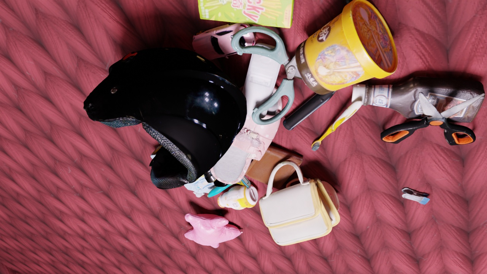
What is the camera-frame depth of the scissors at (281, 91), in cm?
60.9
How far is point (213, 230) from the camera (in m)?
1.024
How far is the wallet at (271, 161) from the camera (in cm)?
81.5
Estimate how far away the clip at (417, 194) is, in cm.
76.7
